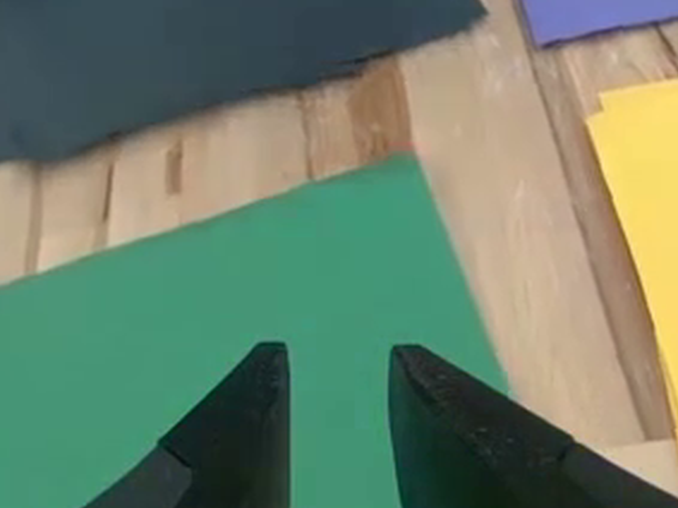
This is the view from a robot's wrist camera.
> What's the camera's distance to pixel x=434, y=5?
Along the camera's viewing axis, pixel x=434, y=5 is 47.9cm out.
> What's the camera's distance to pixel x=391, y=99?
Along the camera's viewing axis, pixel x=391, y=99 is 44.9cm out.
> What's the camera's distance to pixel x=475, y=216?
Along the camera's viewing axis, pixel x=475, y=216 is 39.7cm out.
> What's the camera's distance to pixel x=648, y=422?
Along the camera's viewing axis, pixel x=648, y=422 is 32.8cm out.
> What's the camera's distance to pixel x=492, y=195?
Along the camera's viewing axis, pixel x=492, y=195 is 40.2cm out.
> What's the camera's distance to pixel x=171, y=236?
Along the camera's viewing axis, pixel x=171, y=236 is 42.8cm out.
